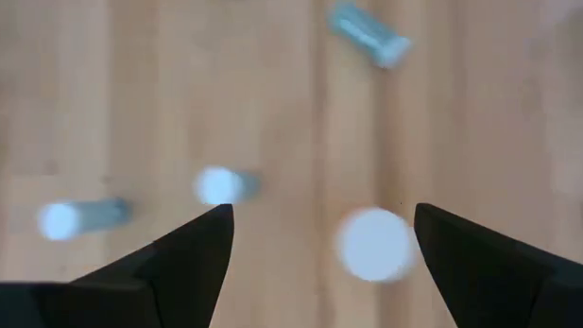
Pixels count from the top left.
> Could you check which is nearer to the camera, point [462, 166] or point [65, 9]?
point [462, 166]
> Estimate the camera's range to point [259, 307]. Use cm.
25.4
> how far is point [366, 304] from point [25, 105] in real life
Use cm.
34.9
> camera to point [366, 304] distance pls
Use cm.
24.6
